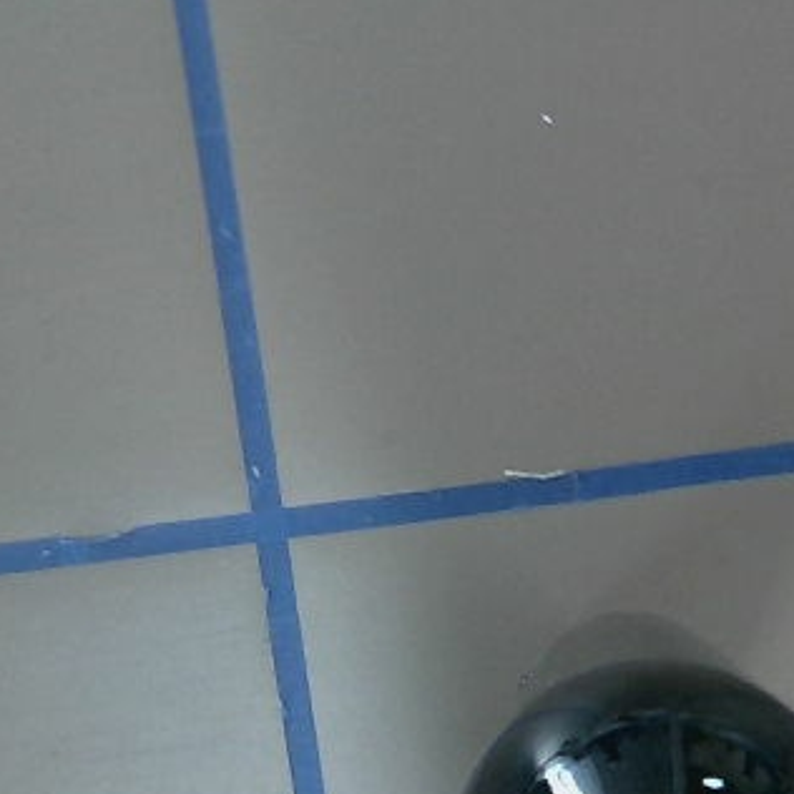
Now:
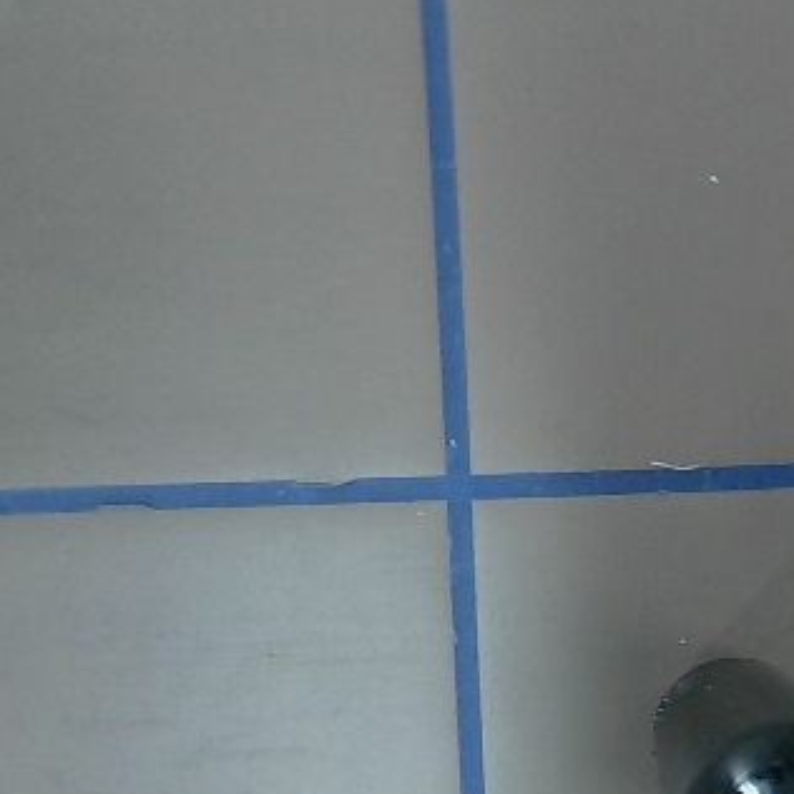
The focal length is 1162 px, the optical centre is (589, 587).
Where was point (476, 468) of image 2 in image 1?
[288, 500]
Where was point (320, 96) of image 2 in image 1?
[42, 52]
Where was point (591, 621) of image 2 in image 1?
[452, 674]
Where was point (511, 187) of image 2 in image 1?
[294, 146]
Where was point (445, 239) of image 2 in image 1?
[219, 218]
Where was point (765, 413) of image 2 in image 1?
[638, 399]
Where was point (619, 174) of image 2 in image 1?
[427, 119]
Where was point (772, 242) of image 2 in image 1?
[626, 188]
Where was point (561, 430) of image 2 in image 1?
[389, 442]
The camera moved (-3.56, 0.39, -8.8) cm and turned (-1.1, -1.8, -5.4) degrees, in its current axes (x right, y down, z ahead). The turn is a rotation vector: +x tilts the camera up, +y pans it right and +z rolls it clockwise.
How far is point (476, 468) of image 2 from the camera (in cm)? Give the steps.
Match in image 1: (288, 500)
Lens distortion: small
Corrected for the turn = (288, 500) rotated by (1.1, 1.8, 5.4) degrees = (337, 452)
Shift in x = 337 - 476 = -139 px
Pixels from centre = 337 - 589 = -252 px
Depth = (focal length * move right - pixels from centre * move ahead) / shift = (1162 * (-3.56) - (-252) * (-8.8)) / (-139) = (-4136.72 - 2217.6) / (-139) = -6354.32 / (-139) = 45.7 cm
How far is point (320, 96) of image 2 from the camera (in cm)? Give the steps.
Match in image 1: (42, 52)
Lens distortion: small
Corrected for the turn = (42, 52) rotated by (1.1, 1.8, 5.4) degrees = (134, -15)
Shift in x = 134 - 320 = -186 px
Pixels from centre = 134 - 589 = -455 px
Depth = (focal length * move right - pixels from centre * move ahead) / shift = (1162 * (-3.56) - (-455) * (-8.8)) / (-186) = (-4136.72 - 4004) / (-186) = -8140.72 / (-186) = 43.8 cm
